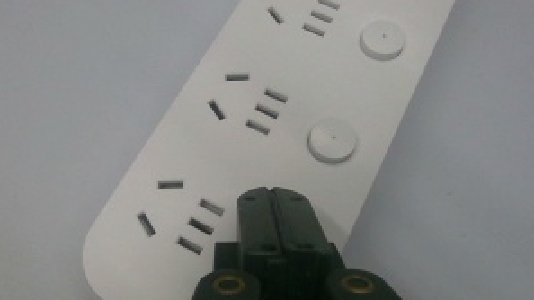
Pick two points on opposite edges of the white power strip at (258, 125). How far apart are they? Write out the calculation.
True size ≈ 6.5 cm
Opposite edges: (190, 80), (365, 196)
Size in pixels = √((365 − 190)² + (196 − 80)²) = 210 px
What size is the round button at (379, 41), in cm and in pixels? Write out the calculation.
True size ≈ 1.5 cm
Opposite edges: (360, 41), (405, 41)
Size in pixels = 405 − 360 = 45 px
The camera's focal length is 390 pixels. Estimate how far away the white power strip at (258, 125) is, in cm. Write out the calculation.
Distance from the camera = focal length × true size / size in pixels = 390 × 6.5 / 210 = 12.1 cm
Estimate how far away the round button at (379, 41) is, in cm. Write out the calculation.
Distance from the camera = focal length × true size / size in pixels = 390 × 1.5 / 45 = 13.0 cm
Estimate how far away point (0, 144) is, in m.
0.155
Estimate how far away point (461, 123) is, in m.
0.154
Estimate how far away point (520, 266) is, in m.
0.137
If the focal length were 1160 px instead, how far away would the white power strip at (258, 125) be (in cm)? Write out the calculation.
Distance from the camera = focal length × true size / size in pixels = 1160 × 6.5 / 210 = 35.9 cm
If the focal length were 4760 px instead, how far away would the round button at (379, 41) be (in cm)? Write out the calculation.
Distance from the camera = focal length × true size / size in pixels = 4760 × 1.5 / 45 = 158.7 cm
